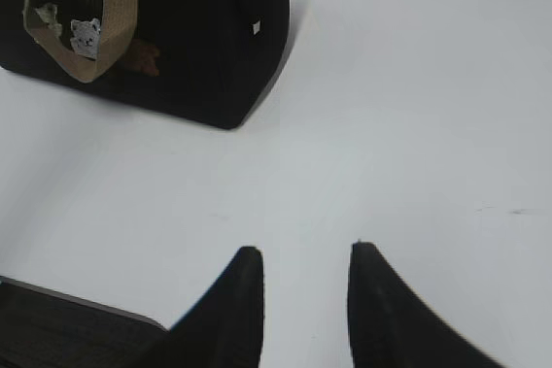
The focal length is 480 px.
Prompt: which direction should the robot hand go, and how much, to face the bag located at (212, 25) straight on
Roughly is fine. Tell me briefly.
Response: I'd say 61 millimeters to the left and 36 millimeters up.

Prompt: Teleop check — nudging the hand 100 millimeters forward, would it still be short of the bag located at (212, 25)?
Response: Yes

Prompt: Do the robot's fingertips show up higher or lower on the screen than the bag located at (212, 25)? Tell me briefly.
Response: The robot's fingertips are lower in the photo.

